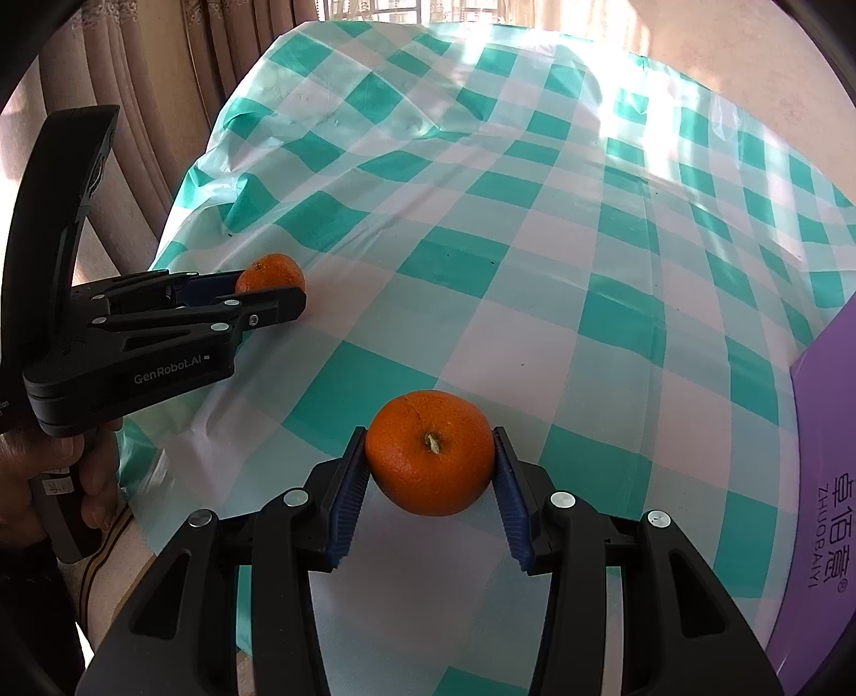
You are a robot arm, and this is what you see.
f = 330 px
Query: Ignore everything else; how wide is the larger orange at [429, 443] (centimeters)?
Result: About 4.1 cm.
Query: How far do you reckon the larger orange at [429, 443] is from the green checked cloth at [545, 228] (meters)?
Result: About 0.196 m.
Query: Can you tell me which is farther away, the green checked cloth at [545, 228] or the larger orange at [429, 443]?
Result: The green checked cloth.
